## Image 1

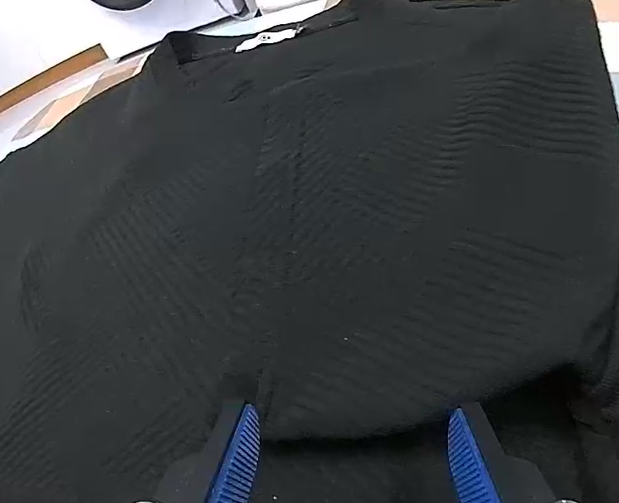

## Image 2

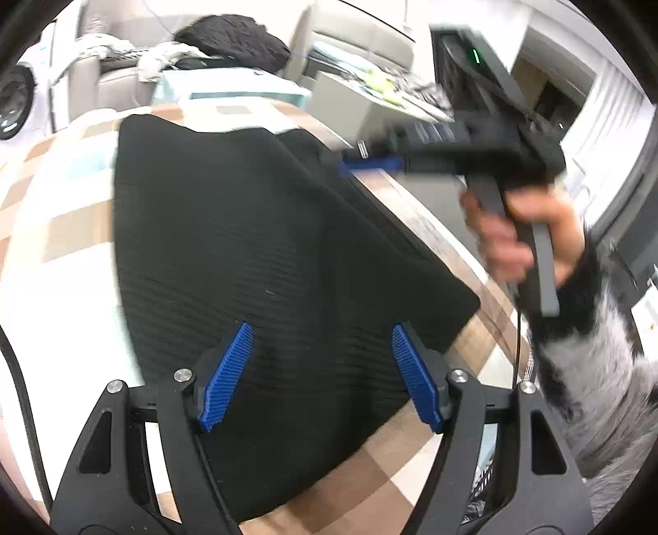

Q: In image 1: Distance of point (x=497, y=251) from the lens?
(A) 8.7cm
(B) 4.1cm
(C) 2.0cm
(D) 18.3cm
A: (D)
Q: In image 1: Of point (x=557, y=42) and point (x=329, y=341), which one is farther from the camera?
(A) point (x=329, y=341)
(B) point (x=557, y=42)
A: (B)
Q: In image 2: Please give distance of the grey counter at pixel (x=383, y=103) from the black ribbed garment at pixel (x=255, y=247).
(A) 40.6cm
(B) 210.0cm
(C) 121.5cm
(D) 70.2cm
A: (D)
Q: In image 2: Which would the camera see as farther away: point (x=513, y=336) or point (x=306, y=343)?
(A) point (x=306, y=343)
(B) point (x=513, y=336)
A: (B)
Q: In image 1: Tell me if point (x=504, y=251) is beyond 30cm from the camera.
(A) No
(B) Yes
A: (A)
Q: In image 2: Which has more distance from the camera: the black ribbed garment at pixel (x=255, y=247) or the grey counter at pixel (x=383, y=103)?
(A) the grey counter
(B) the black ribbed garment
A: (A)
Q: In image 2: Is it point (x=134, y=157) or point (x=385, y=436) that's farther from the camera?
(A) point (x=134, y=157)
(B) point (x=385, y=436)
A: (A)
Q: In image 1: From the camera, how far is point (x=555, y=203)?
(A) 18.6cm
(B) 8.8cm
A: (A)
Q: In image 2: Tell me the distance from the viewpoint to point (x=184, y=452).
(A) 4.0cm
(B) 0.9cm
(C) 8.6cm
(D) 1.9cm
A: (A)
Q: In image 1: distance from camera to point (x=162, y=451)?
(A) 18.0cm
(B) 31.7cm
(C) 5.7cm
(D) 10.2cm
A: (A)
